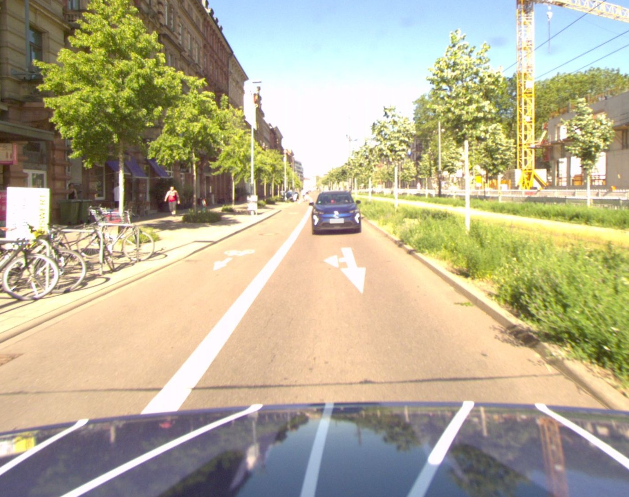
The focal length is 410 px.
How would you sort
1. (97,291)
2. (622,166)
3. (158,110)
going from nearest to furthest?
(97,291), (158,110), (622,166)

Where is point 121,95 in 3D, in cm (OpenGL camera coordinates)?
(-541, 430, -1132)

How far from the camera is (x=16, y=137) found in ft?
40.1

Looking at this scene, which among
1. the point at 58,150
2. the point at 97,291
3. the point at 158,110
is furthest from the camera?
the point at 58,150

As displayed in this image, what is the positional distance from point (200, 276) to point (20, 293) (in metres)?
3.21

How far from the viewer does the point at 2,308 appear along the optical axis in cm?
583

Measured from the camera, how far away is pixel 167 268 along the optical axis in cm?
965

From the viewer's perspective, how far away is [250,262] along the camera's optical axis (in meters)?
10.4

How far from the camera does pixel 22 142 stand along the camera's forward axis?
13.2 m

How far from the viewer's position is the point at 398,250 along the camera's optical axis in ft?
35.8

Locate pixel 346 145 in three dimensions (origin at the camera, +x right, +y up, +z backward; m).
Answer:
(3.62, 11.68, -45.28)

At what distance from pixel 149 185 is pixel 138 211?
2657mm

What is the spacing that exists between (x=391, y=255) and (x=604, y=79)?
2953 inches

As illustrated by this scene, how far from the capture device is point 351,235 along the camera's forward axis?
14.8 metres

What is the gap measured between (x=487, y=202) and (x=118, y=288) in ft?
93.3

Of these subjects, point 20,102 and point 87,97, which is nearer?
point 87,97

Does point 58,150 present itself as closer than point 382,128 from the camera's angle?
Yes

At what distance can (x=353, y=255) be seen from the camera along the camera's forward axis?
10.6 meters

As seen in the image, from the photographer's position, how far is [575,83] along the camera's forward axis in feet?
228

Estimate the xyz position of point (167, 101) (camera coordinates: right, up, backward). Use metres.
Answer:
(-4.72, 4.74, -12.93)

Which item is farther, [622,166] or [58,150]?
[622,166]

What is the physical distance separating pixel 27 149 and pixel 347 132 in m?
33.4

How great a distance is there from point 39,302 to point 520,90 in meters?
80.3
